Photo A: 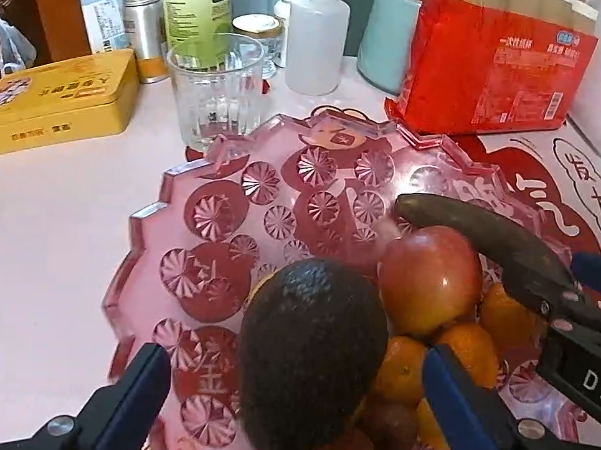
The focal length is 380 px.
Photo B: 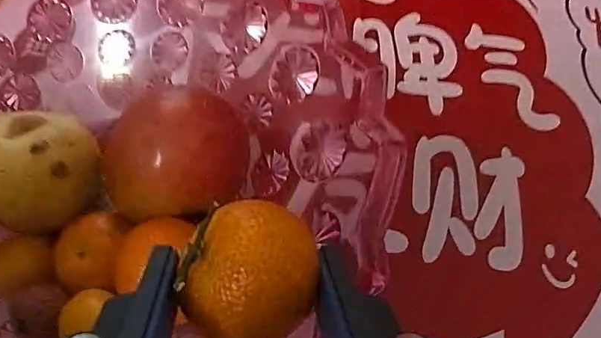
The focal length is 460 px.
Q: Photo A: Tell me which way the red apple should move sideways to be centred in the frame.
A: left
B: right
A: A
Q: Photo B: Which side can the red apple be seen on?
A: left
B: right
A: A
